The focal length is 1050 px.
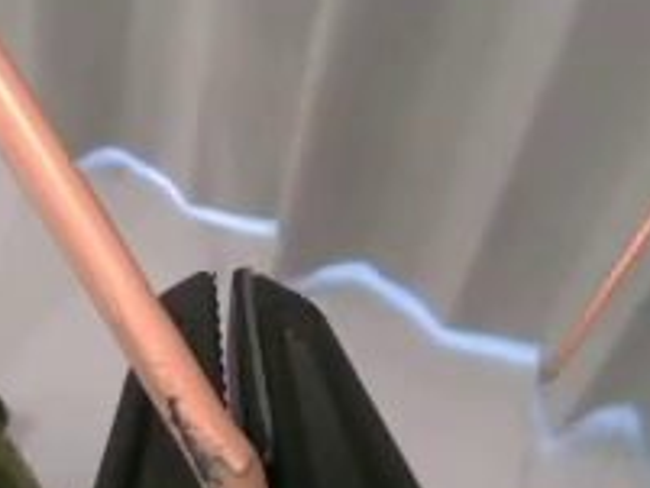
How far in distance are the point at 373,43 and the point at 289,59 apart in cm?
13.3

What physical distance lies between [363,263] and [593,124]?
402 mm

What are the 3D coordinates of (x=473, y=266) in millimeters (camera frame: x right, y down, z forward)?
(179, 31, 1384)

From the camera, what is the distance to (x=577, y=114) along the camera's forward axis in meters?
1.205

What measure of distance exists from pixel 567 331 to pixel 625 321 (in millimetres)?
131

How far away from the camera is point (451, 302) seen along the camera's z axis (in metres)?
1.442

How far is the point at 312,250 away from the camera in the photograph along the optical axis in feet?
4.793

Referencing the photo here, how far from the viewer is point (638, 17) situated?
1.113 meters

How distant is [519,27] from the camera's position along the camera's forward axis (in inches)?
46.23

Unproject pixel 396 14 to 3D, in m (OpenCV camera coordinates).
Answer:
(0.071, -0.253, 1.222)

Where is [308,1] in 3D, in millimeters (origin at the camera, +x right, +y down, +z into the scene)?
(-27, -283, 1274)

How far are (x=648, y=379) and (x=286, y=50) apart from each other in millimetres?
597

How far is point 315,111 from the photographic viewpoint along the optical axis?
1.299 meters

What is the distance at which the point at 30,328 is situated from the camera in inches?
53.68

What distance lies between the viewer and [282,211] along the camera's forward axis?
1.406 m

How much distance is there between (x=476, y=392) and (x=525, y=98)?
41.8cm

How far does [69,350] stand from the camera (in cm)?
135.0
